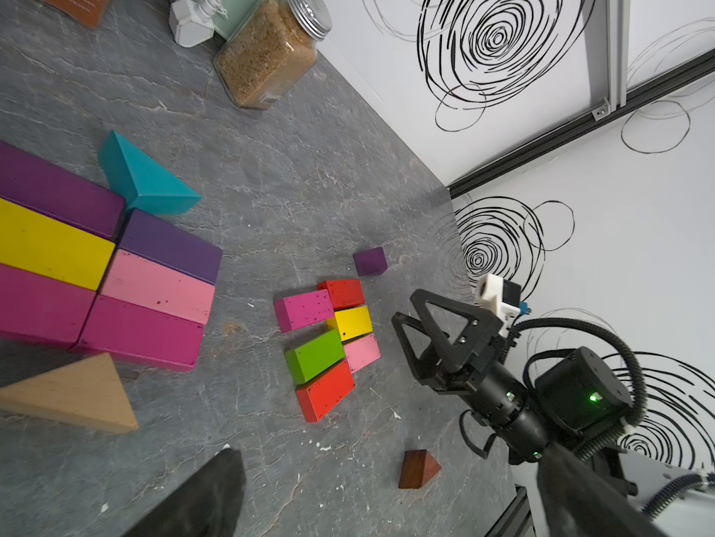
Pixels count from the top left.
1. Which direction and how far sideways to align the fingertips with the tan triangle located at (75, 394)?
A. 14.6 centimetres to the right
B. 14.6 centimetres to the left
B. 14.6 centimetres to the left
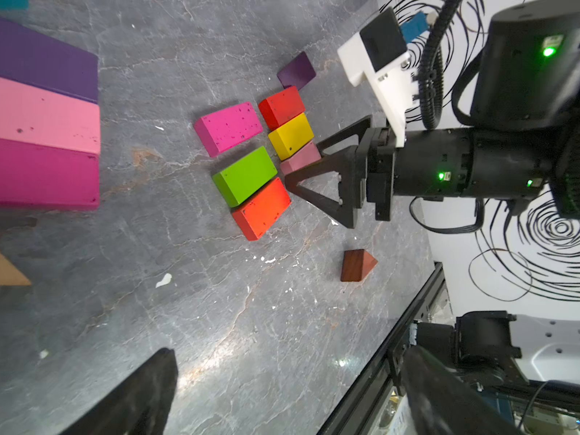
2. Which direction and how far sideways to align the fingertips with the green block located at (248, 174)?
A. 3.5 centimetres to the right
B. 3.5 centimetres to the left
B. 3.5 centimetres to the left
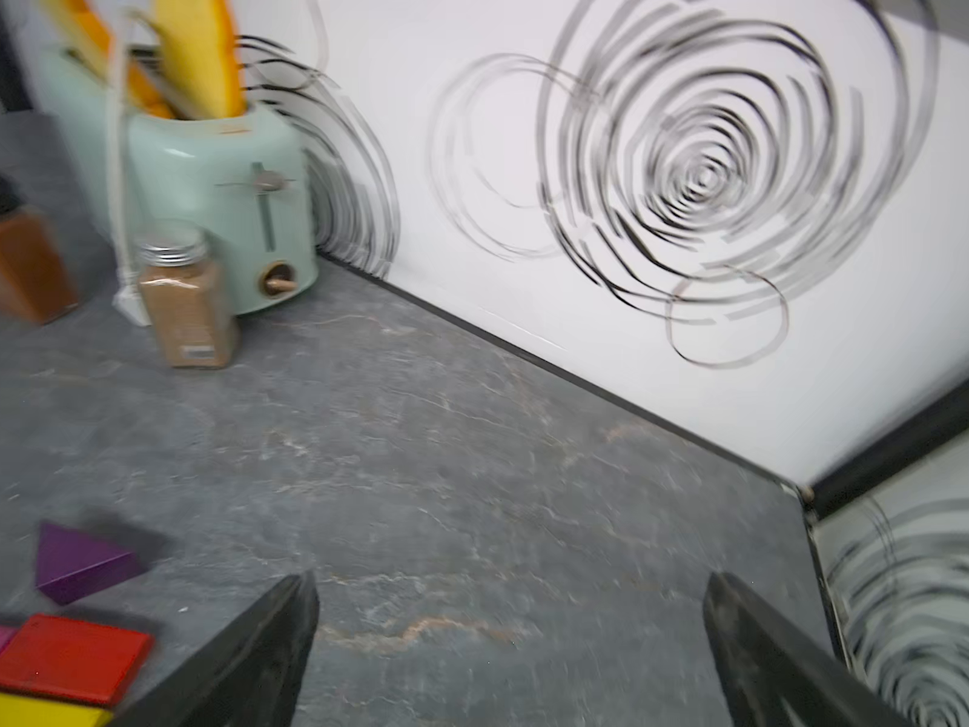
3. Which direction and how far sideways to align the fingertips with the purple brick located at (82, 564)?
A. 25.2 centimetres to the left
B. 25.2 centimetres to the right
A. 25.2 centimetres to the left
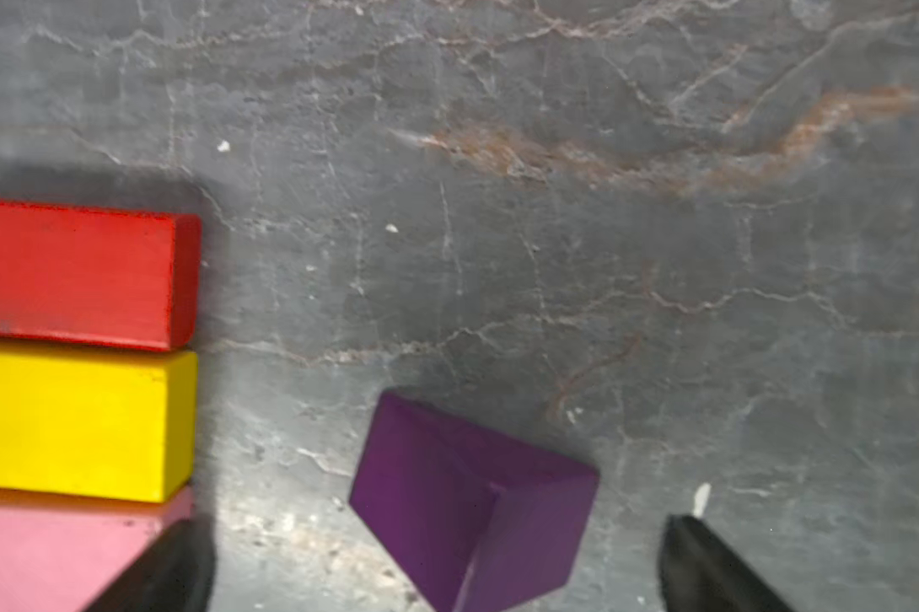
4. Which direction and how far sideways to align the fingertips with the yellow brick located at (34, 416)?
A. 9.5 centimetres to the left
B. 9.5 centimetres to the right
A. 9.5 centimetres to the left
